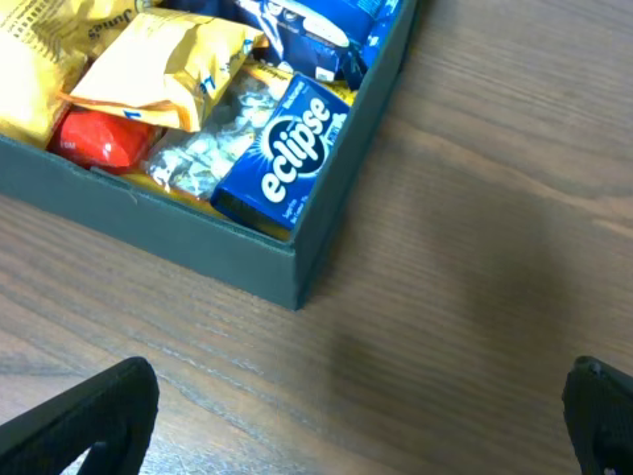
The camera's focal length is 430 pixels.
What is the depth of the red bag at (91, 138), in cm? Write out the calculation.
True size ≈ 3.8 cm
Edges: (57, 130), (145, 152)
Size in pixels = √((145 - 57)² + (152 - 130)²) = 91 px
Depth = focal length · true size / size in pixels = 430 · 3.8 / 91 = 18.0 cm
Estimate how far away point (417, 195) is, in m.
0.252
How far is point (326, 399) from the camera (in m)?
0.200
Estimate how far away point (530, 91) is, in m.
0.300
